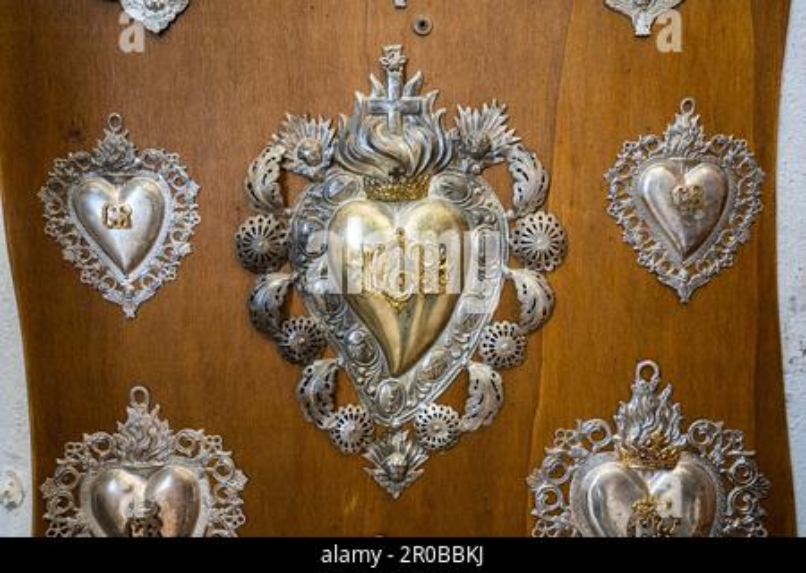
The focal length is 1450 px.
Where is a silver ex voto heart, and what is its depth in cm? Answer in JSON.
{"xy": [398, 265], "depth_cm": 87.0}
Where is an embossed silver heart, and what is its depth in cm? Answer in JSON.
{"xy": [418, 308], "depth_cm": 87.5}
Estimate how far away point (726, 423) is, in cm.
88.9
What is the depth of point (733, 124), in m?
0.881
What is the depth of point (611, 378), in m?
0.885
